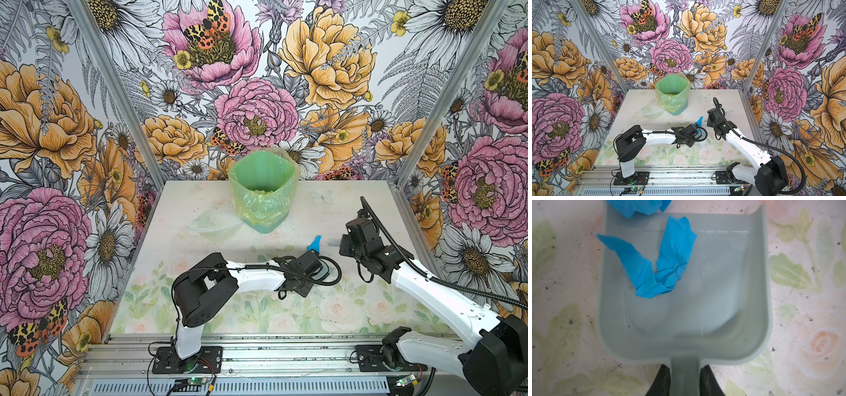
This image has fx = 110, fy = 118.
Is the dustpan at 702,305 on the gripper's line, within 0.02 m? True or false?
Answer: False.
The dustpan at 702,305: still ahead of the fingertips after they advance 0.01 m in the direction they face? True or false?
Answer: True.
